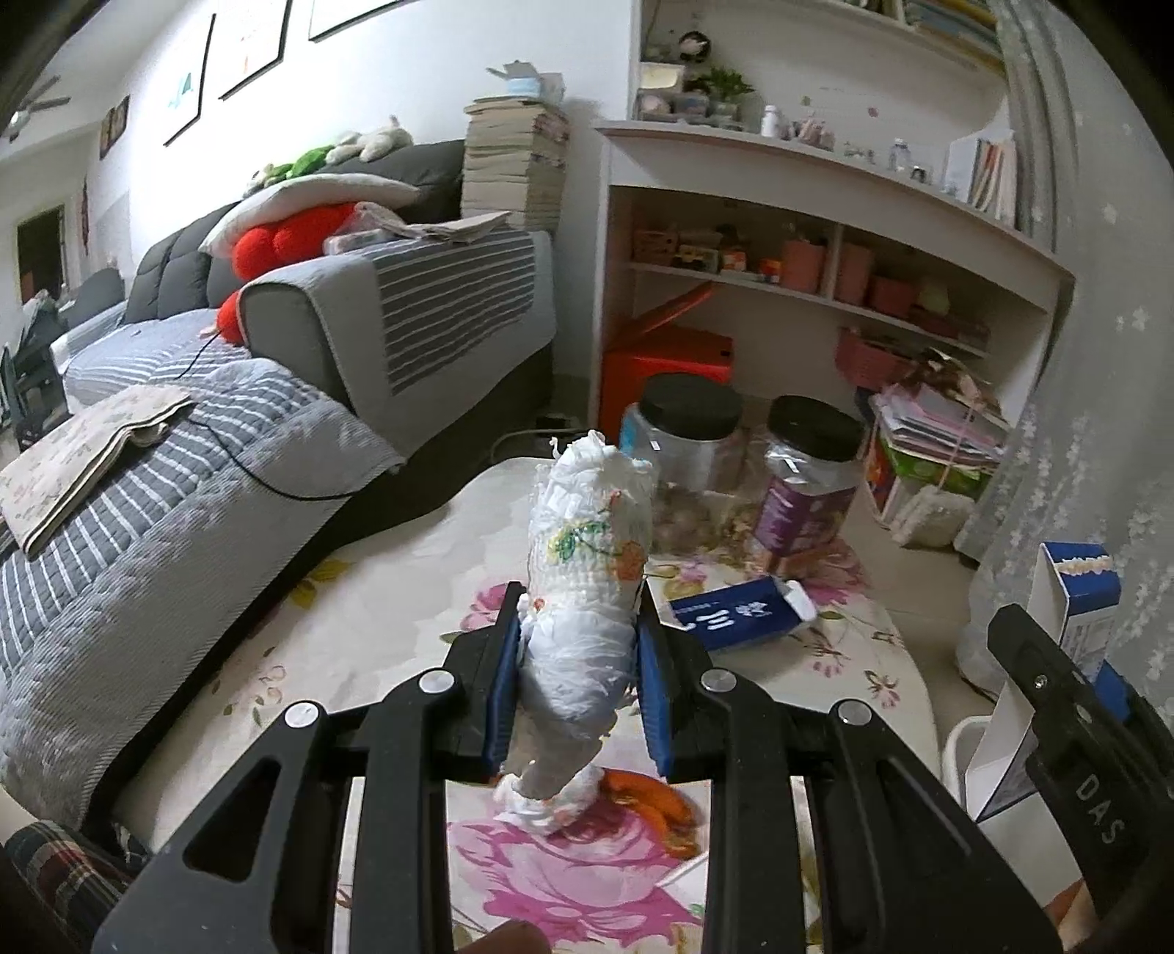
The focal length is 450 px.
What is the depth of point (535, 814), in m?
0.215
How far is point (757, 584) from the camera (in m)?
0.356
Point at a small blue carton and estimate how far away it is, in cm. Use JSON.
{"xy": [742, 621], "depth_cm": 32.5}
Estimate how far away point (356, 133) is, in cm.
91.4
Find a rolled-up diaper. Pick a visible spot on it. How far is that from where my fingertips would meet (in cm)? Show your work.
Where the fingertips would meet: at (577, 603), depth ≈ 13.1 cm
Rolled-up diaper: at (584, 588), depth ≈ 9.6 cm
Ahead = object depth - fingertip depth = 9.6 - 13.1 = -3.5 cm
Right of the fingertips ≈ 0.1 cm
Down from the fingertips ≈ -1.3 cm
Total distance = √(ahead² + right² + down²) = √((-3.5)² + 0.1² + (-1.3)²) = 3.7 cm
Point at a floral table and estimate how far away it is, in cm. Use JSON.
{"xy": [367, 624], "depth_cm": 35.3}
